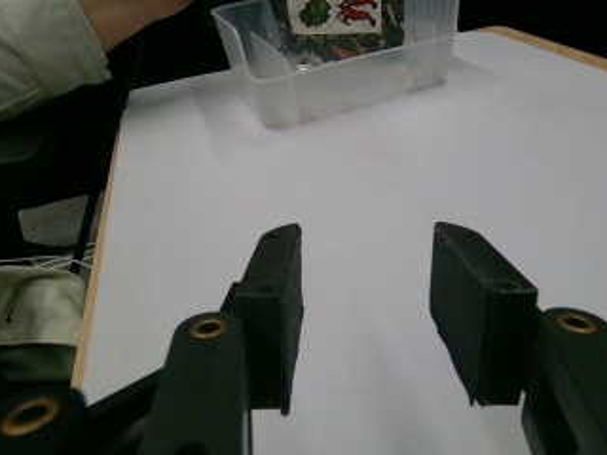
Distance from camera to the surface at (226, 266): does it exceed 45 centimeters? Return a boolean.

false

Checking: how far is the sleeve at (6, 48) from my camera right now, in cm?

40.0 centimeters

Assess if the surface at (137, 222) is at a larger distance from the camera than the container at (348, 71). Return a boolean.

false

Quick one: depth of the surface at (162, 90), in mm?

535 millimeters

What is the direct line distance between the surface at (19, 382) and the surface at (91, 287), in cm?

8.9 centimeters

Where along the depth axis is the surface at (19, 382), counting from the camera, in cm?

28.6 centimeters

